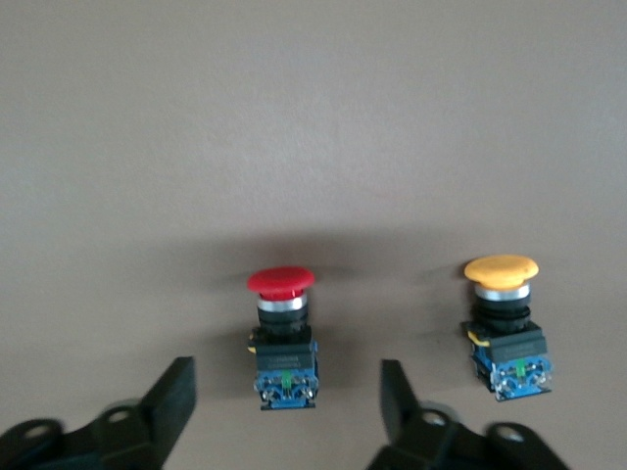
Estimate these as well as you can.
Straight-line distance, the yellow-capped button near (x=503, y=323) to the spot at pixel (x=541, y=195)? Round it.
Roughly 3 in in a straight line.

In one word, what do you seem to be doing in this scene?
Grasping

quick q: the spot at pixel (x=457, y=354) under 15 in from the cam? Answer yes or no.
Yes

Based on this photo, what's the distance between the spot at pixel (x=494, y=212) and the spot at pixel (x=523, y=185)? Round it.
roughly 1 in

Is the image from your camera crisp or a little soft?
It's a little soft and grainy, though the main shapes are still clear.

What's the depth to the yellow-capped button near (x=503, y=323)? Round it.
It's about 9 in away.

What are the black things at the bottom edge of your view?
Your gripper's fingers

